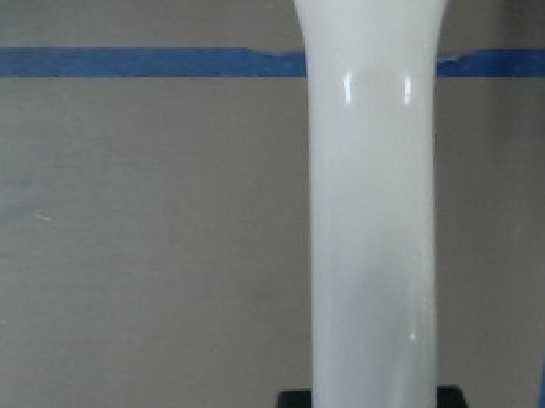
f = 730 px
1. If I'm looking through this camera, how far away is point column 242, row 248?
10.7 in
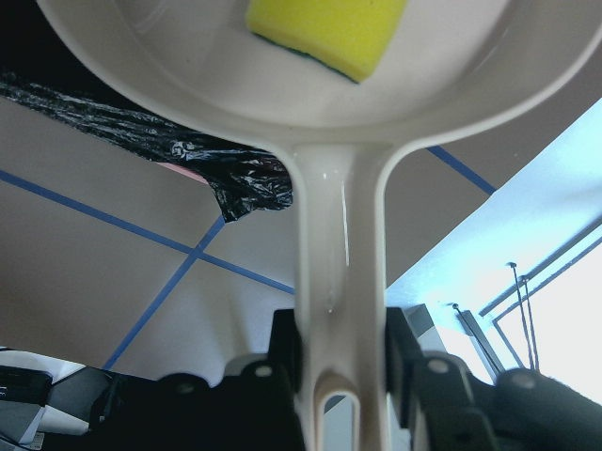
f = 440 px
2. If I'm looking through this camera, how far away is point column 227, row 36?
7.8 in
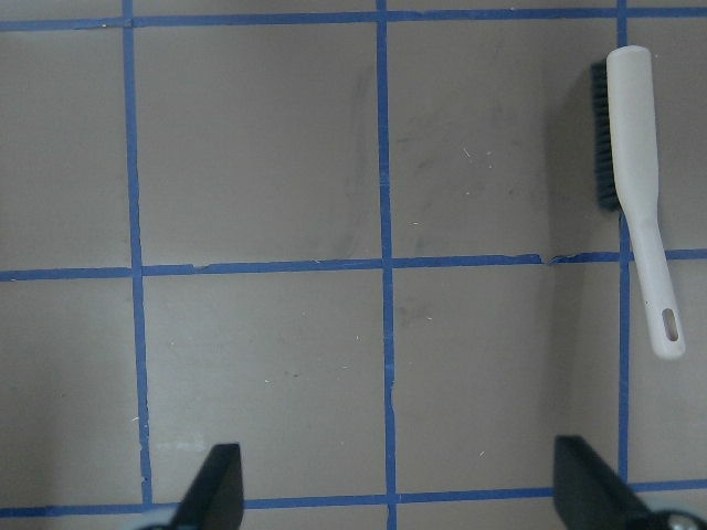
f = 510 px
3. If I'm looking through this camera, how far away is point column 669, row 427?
20.6 in
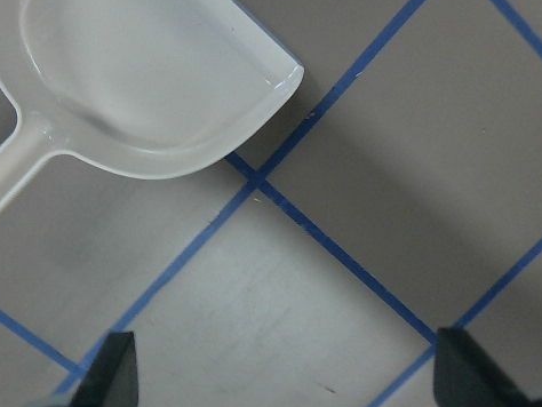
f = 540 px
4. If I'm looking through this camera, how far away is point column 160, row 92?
16.8 in
